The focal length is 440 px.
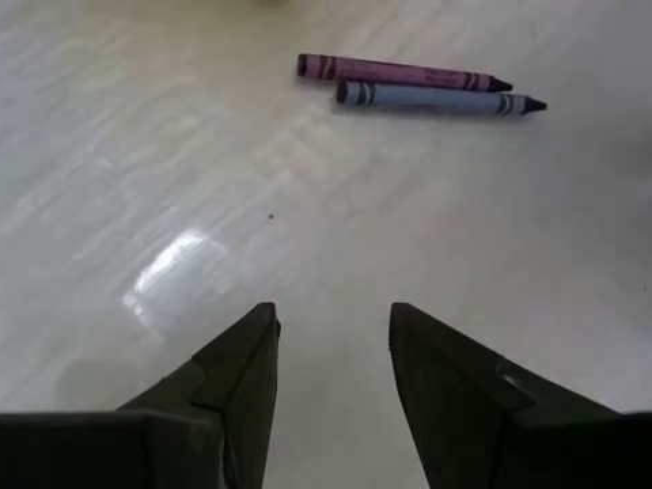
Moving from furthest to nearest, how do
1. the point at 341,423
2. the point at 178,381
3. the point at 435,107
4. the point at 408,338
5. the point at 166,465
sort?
the point at 435,107, the point at 341,423, the point at 408,338, the point at 178,381, the point at 166,465

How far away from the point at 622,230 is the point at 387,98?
0.117 metres

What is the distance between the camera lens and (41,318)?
0.132m

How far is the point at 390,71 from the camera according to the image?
0.177 metres

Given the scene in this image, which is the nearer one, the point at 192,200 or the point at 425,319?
the point at 425,319

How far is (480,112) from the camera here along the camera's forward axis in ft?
0.618

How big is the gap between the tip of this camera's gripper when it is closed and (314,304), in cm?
4.6

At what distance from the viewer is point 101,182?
146 millimetres

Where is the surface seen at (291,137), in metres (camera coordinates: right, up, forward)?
(-0.014, 0.041, 0.168)

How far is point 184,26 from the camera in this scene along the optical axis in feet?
0.547

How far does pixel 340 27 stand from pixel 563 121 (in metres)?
0.107

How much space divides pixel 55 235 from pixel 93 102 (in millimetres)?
50

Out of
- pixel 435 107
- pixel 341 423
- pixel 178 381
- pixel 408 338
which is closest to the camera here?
pixel 178 381

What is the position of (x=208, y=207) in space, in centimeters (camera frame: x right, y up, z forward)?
(-4.2, 1.3, 15.4)

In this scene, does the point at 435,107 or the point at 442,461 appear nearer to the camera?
the point at 442,461

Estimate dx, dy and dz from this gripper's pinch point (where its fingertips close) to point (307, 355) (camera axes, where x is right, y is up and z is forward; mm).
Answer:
(-8, -18, 41)

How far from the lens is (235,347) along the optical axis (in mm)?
79

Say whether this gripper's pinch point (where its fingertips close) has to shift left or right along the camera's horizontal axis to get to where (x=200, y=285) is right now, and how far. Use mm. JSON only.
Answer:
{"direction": "left", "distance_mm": 45}

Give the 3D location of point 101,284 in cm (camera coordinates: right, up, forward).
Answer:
(-7.4, -1.3, 13.9)

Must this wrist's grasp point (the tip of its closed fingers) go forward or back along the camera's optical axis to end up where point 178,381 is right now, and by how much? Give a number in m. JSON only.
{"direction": "back", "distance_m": 0.043}

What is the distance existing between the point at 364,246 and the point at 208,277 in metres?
0.058

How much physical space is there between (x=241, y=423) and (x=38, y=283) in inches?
4.14

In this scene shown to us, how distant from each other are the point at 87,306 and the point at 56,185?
1.69 inches

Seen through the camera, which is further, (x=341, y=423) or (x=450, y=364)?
(x=341, y=423)

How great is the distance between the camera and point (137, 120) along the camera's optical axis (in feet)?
0.506

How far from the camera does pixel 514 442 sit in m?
0.057

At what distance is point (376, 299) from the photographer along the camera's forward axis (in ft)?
0.532
